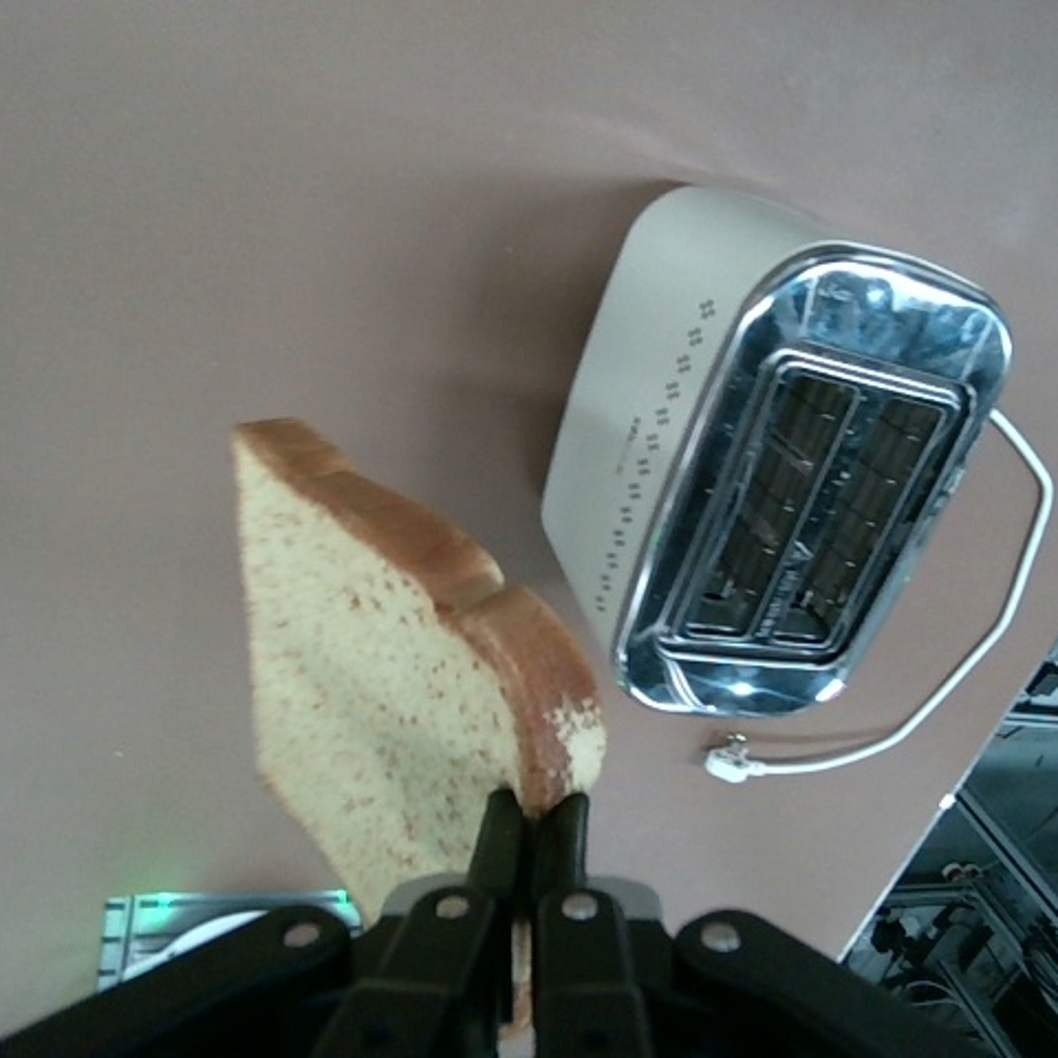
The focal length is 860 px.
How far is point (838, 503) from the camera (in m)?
0.442
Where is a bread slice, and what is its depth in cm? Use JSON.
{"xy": [419, 684], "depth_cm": 16.3}
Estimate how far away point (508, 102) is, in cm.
44.5
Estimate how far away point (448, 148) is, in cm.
44.7
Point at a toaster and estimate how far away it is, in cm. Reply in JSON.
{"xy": [761, 386], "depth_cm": 36.8}
